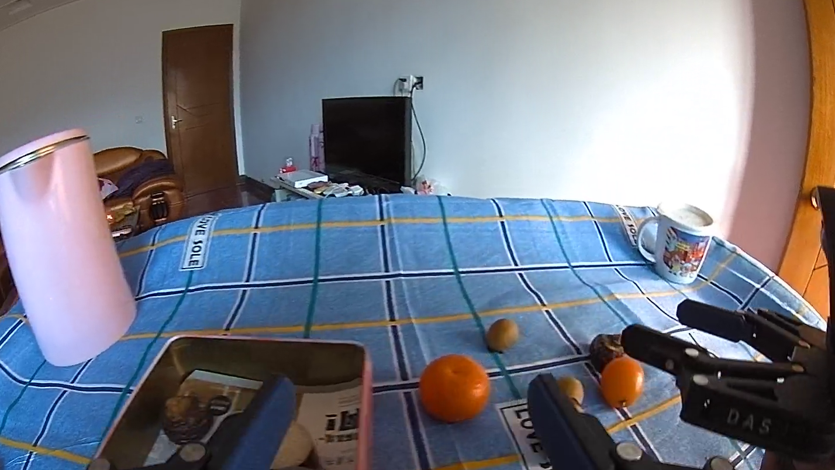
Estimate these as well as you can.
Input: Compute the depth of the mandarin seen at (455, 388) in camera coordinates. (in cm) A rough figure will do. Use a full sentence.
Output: Seen from the camera, the mandarin seen at (455, 388) lies at a depth of 21 cm.
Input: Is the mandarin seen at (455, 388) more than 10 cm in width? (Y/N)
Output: N
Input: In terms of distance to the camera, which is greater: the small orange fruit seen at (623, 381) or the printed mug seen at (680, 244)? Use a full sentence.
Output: From the camera's viewpoint, the farther of the small orange fruit seen at (623, 381) and the printed mug seen at (680, 244) is the printed mug.
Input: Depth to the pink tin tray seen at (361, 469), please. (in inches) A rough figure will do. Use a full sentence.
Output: Along the camera's viewing axis, the pink tin tray seen at (361, 469) is 6 in out.
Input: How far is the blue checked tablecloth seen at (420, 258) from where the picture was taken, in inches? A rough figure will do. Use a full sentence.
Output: Measured from the camera, the blue checked tablecloth seen at (420, 258) is 16 in away.
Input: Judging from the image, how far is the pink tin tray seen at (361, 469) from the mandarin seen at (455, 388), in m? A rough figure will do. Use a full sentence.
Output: The distance of the pink tin tray seen at (361, 469) from the mandarin seen at (455, 388) is about 0.09 m.
